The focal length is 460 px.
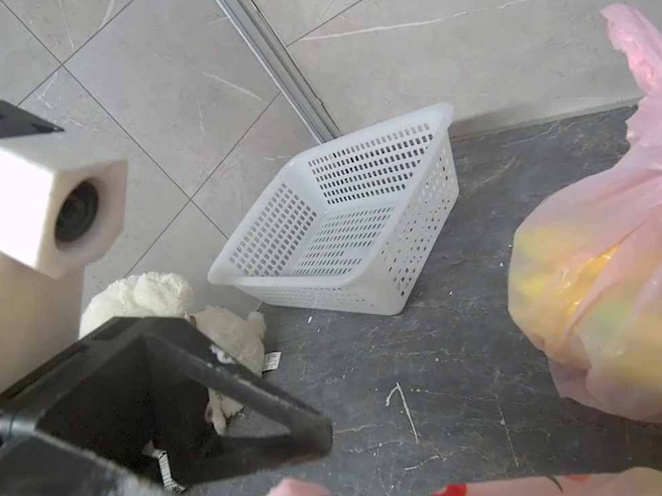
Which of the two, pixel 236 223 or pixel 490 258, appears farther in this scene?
pixel 236 223

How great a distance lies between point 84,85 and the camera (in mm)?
658

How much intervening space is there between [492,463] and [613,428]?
8.7 cm

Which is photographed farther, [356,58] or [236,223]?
[236,223]

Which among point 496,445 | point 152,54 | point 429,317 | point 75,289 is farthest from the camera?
point 152,54

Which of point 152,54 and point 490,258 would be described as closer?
point 490,258

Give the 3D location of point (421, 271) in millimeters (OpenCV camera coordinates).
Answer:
(106, 27, 545)

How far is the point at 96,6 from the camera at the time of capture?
26.26 inches

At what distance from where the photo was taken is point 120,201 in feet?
0.451

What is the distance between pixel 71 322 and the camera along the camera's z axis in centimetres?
15.6

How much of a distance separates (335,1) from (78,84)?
0.387m

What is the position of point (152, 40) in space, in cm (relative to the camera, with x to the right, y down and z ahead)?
(-27.7, -29.8, 71.5)

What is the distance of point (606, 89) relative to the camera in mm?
549

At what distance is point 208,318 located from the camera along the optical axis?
576mm

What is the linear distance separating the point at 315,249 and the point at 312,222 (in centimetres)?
6.2

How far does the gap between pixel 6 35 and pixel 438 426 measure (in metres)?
0.691

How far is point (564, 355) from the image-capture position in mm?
306

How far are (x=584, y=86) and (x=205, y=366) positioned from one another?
1.870ft

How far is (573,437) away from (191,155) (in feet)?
2.120

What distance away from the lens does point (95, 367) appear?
0.149 meters

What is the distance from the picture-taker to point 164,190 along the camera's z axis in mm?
728

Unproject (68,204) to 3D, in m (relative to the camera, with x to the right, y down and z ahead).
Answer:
(-0.071, -0.011, 0.122)

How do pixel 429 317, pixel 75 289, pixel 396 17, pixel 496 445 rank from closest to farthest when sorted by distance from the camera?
pixel 75 289, pixel 496 445, pixel 429 317, pixel 396 17
